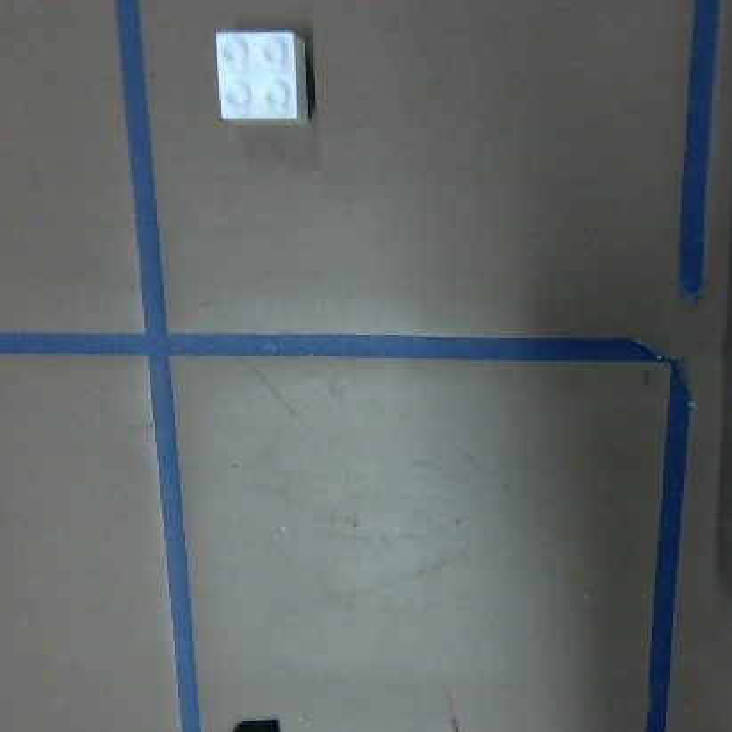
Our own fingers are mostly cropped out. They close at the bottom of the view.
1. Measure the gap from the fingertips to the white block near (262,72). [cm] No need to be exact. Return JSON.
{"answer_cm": 28}
